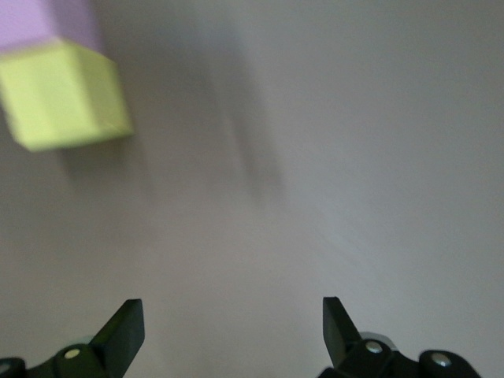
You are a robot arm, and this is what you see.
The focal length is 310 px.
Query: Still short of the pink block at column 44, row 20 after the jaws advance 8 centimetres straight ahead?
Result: No.
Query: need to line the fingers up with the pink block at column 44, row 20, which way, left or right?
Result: Left.
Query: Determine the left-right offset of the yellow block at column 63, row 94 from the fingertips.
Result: Left: 12.3 centimetres.
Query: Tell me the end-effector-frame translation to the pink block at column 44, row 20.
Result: Left: 12.9 centimetres; up: 16.8 centimetres; forward: 6.0 centimetres.
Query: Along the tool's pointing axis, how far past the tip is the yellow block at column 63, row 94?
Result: 6.5 centimetres.
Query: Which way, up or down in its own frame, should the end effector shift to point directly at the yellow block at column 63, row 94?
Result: Up.
